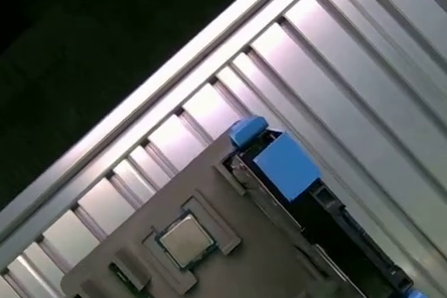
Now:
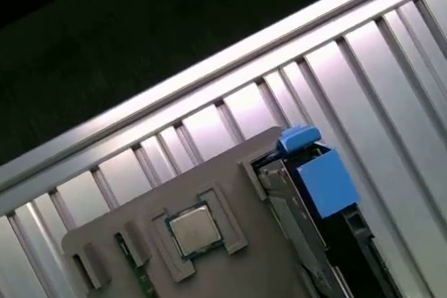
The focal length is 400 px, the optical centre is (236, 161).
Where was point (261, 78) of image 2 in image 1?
[214, 76]
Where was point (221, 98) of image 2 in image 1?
[180, 106]
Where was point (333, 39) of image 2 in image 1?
[275, 21]
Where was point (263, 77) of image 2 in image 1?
[215, 75]
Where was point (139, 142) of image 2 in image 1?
[111, 169]
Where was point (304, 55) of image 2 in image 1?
[250, 44]
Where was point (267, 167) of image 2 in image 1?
[233, 164]
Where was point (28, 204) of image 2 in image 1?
[19, 258]
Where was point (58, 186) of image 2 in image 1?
[44, 232]
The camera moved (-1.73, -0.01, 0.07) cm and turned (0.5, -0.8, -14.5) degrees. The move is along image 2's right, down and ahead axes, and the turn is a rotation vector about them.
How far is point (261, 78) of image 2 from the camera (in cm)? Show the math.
Same point in image 1: (214, 76)
Lens distortion: small
Corrected for the turn = (214, 76) rotated by (-0.5, 0.8, 14.5) degrees = (241, 78)
Parallax in x = 241 - 261 = -20 px
Pixels from centre = 241 - 236 = 5 px
Depth = (focal length · move right - pixels from centre · move ahead) / parallax = (400 · (-1.73) - 5 · 0.07) / (-20) = (-692 - 0.35) / (-20) = -692.35 / (-20) = 34.6 cm
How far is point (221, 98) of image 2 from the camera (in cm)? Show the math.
Same point in image 1: (180, 106)
Lens distortion: small
Corrected for the turn = (180, 106) rotated by (-0.5, 0.8, 14.5) degrees = (201, 98)
Parallax in x = 201 - 221 = -20 px
Pixels from centre = 201 - 236 = -35 px
Depth = (focal length · move right - pixels from centre · move ahead) / parallax = (400 · (-1.73) - (-35) · 0.07) / (-20) = (-692 - (-2.45)) / (-20) = -689.55 / (-20) = 34.5 cm
